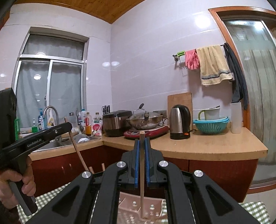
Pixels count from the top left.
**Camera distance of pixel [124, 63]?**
Around 1552 mm.

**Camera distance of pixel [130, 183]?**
Around 65 mm.

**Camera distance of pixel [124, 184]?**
Around 65 mm.

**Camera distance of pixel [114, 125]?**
Around 1038 mm.

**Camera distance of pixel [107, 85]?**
Around 1719 mm.

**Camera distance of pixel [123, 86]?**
Around 1574 mm.

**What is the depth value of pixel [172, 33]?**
Around 1037 mm.

